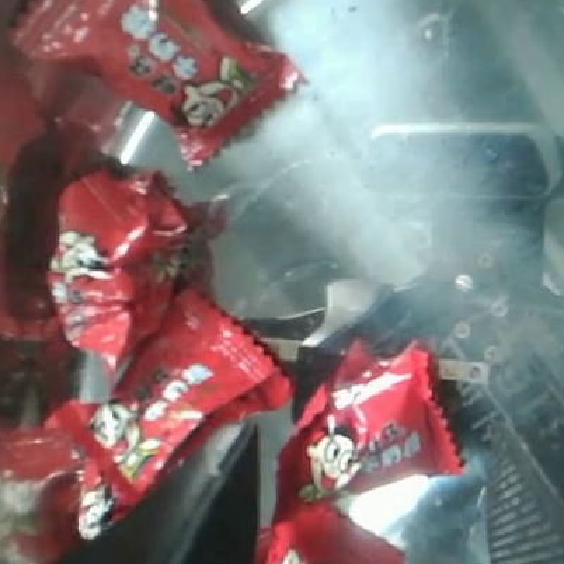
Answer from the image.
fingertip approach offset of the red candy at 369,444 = 0.9 centimeters
